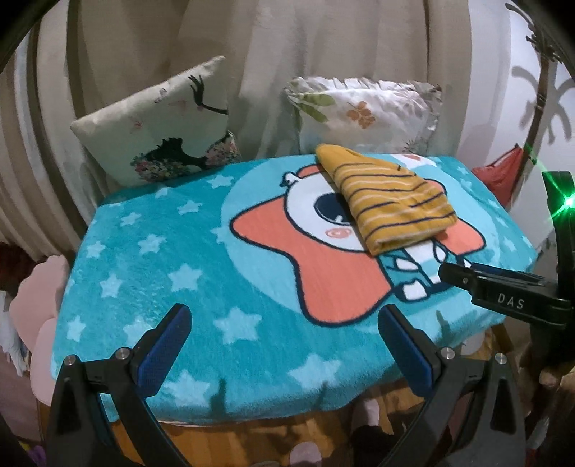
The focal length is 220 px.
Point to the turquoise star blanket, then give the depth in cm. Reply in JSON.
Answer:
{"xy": [151, 252], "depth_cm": 34.8}

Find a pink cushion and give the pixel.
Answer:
(32, 309)

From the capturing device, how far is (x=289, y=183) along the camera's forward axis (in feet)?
1.55

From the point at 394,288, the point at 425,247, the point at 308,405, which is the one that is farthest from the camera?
the point at 425,247

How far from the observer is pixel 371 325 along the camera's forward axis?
0.26 m

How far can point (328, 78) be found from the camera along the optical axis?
0.45 m

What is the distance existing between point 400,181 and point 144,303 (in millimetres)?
512

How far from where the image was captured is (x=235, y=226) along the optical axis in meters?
0.39

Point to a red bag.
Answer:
(500, 176)

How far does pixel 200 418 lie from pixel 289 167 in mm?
528

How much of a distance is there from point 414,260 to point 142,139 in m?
0.58

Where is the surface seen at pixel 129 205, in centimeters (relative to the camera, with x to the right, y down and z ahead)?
(-38.1, -8.5, 44.2)

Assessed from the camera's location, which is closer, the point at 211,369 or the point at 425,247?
the point at 211,369

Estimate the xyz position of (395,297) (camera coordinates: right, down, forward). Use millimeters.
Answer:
(160, 84, 287)

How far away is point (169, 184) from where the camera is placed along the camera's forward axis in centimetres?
48.3

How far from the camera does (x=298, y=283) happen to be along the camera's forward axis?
310 millimetres

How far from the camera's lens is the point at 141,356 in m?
0.06

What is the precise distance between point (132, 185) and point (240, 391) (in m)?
0.54

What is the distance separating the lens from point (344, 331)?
0.26m

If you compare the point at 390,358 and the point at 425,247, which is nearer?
the point at 390,358
